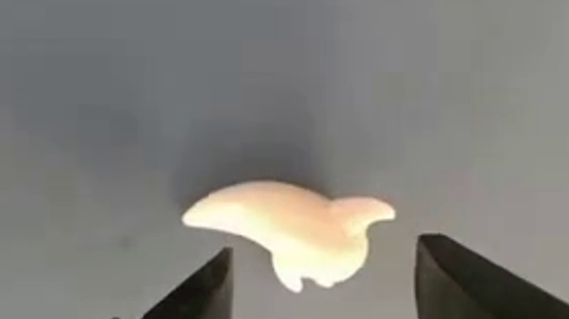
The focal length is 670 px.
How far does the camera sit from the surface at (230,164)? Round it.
13 cm.
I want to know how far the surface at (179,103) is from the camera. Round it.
12 cm.
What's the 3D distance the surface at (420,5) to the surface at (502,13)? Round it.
2 cm.
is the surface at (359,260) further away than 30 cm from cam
No.
